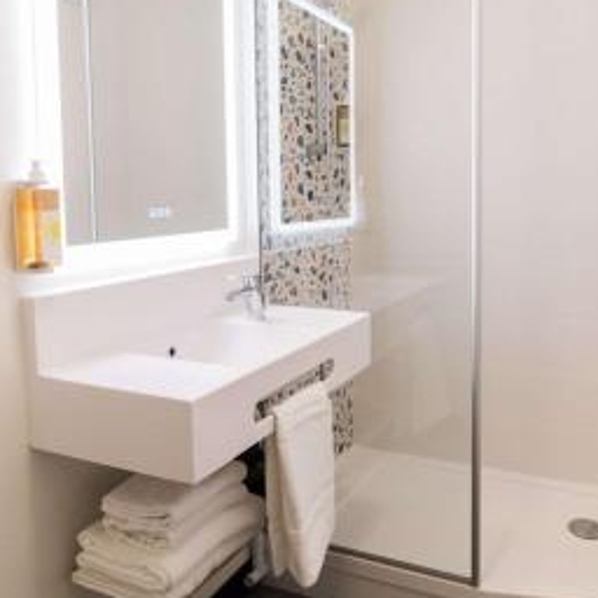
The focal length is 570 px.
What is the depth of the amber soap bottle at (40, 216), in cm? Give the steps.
Endpoints: (35, 160), (39, 270)
Physical size ≈ 24.0 cm
Apparent size = √((39 - 35)² + (270 - 160)²) = 110 px
Depth = focal length × physical size / apparent size = 570 × 24.0 / 110 = 124.4 cm
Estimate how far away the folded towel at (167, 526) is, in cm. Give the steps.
Endpoints: (103, 528), (250, 493)
Physical size ≈ 34.6 cm
Apparent size = √((250 - 103)² + (528 - 493)²) = 151 px
Depth = focal length × physical size / apparent size = 570 × 34.6 / 151 = 130.6 cm
